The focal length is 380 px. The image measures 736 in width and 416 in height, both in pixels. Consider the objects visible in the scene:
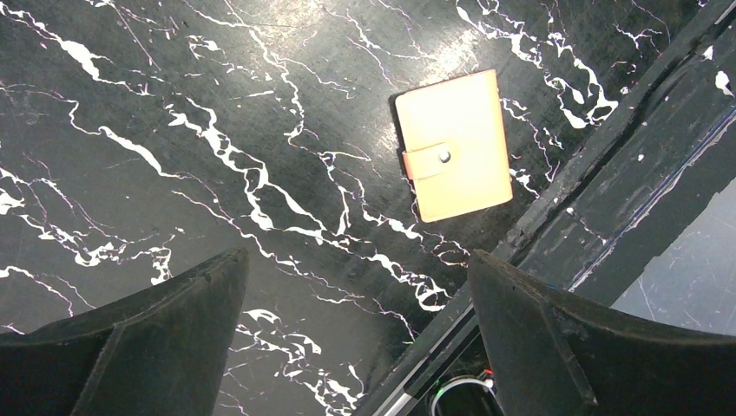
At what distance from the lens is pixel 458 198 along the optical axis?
304 millimetres

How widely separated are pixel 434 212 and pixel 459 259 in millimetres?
61

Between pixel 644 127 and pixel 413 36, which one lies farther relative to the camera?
pixel 644 127

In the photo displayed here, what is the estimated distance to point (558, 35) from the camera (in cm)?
29.0

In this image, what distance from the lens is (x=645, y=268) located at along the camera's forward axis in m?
0.374

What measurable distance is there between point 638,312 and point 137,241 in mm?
485

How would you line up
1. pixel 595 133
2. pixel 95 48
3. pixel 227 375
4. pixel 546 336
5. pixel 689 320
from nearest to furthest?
pixel 546 336 < pixel 95 48 < pixel 595 133 < pixel 227 375 < pixel 689 320

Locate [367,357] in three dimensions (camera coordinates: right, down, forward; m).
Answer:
(0.006, 0.140, 0.360)

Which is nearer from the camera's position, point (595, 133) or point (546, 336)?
point (546, 336)

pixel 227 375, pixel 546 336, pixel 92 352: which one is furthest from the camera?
pixel 227 375

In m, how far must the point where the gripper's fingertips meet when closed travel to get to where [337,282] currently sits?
0.186

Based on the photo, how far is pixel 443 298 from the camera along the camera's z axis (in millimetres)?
351

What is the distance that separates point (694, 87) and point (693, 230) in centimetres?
13.9

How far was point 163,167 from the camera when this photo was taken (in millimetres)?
278

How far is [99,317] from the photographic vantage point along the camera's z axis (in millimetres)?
78

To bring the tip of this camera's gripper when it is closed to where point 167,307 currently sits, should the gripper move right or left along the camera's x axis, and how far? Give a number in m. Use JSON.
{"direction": "left", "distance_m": 0.043}

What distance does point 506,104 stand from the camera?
0.989ft

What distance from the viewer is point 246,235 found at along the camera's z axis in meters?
0.304

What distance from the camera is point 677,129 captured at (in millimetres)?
334

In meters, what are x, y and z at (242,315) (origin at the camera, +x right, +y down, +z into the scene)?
(-0.103, 0.090, 0.326)

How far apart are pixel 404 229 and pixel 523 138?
12.5cm

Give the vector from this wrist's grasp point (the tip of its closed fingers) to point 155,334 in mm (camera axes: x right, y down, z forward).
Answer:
(-43, 10, -67)

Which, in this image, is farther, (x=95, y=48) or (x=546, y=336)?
(x=95, y=48)

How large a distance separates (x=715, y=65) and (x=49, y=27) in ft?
1.688

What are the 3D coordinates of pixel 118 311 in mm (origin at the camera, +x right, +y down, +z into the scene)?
(-54, 22, 83)

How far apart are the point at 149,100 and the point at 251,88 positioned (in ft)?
0.233

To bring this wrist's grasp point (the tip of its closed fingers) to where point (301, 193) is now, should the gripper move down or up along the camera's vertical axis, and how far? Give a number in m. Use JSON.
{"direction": "up", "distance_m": 0.032}
